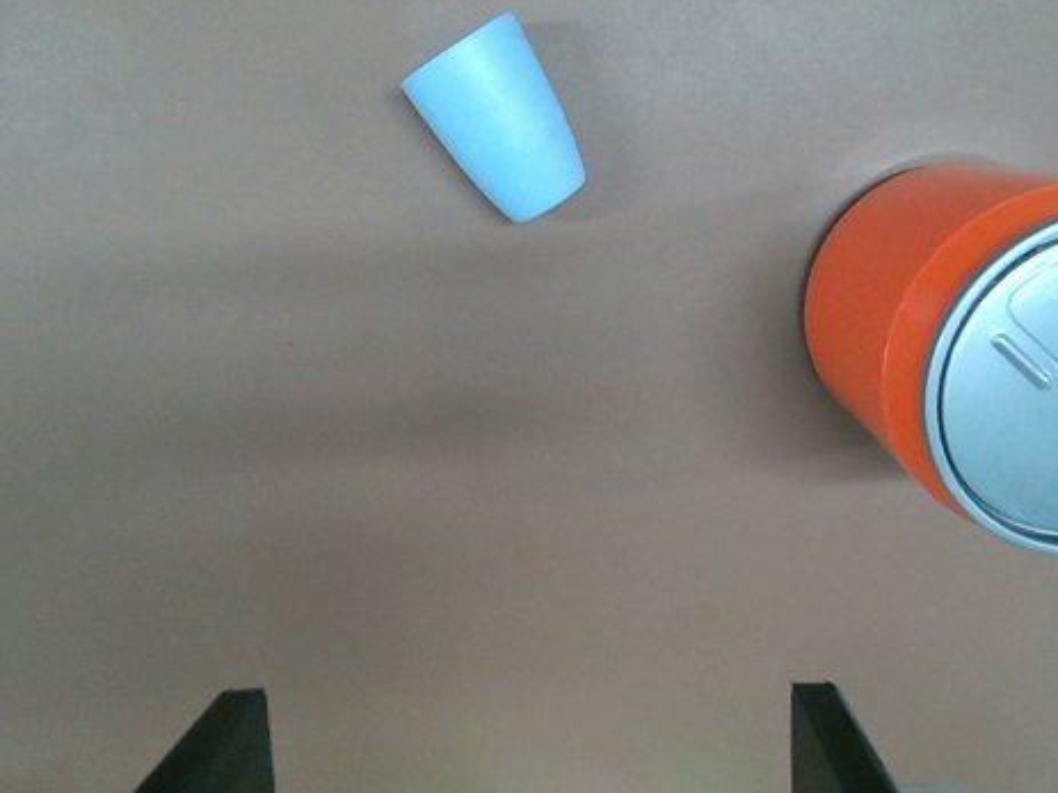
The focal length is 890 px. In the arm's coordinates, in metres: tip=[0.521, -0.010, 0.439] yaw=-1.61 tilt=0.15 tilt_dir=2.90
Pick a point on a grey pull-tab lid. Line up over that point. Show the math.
Grey pull-tab lid: at (1054, 373)
Where the gripper would land: (587, 292)
Offset right in the picture ~ 0.214 m
Offset up in the picture ~ -0.005 m
Picture right, in the arm's axes = (cos(yaw), sin(yaw)) = (cos(-1.61), sin(-1.61)) = (-0.039, -0.999)
Picture up, in the arm's axes = (-sin(yaw), cos(yaw)) = (0.999, -0.039)
Move = offset right * picture right + offset up * picture up = 0.214 * (-0.039, -0.999) + (-0.005) * (0.999, -0.039) = (-0.013, -0.214) m
Target = tip + move = (0.521, -0.010) + (-0.013, -0.214) = (0.508, -0.224) m
Distance to move = sqrt((-0.013)**2 + (-0.214)**2) = 0.214 m
Already lined up (within 0.02 m)? 0.214 >= 0.02, so no
